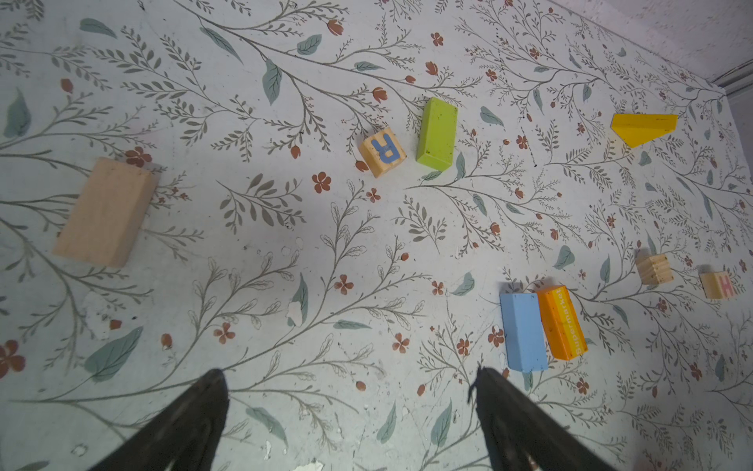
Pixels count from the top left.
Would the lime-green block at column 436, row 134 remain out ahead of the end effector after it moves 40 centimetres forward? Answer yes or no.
No
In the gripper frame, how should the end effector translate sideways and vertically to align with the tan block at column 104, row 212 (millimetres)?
148 millimetres to the left; 27 millimetres up
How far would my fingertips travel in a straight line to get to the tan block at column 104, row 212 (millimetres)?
174 millimetres
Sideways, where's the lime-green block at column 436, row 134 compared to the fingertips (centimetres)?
8.0 centimetres to the right
